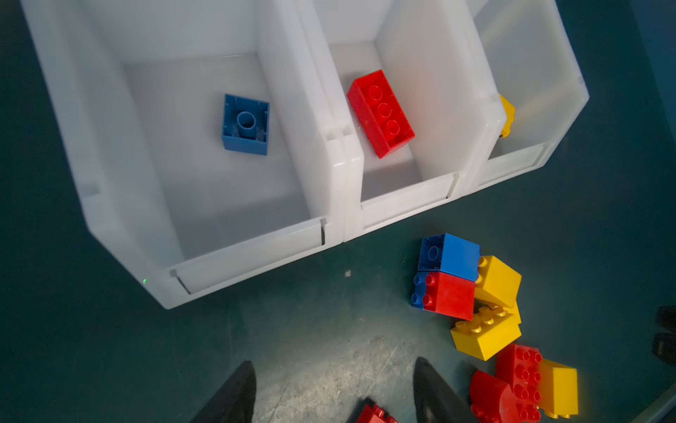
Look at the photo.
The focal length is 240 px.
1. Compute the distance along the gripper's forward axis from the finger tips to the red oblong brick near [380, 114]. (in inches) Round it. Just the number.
6
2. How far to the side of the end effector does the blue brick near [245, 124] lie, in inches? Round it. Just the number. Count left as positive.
+3
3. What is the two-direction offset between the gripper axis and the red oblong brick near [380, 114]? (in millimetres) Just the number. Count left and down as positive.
-44, -75
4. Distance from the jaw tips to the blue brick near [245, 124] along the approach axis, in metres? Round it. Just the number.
0.14
